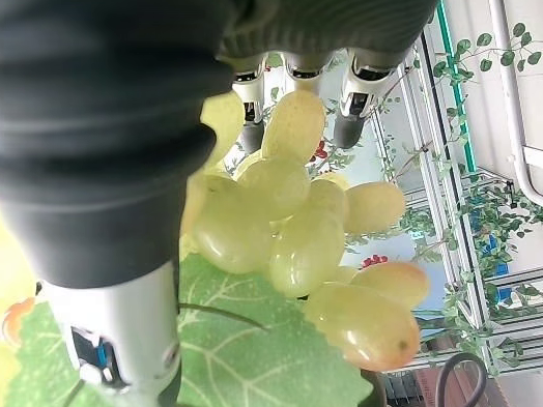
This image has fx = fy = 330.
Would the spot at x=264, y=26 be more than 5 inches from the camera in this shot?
Nope
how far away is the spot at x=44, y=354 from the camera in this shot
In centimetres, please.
10.5 centimetres
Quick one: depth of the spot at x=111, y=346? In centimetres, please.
6.6 centimetres
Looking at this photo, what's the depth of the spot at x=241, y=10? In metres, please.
0.065 metres
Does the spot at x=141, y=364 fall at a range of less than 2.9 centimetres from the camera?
Nope
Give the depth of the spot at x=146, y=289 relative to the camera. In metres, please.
0.065 metres
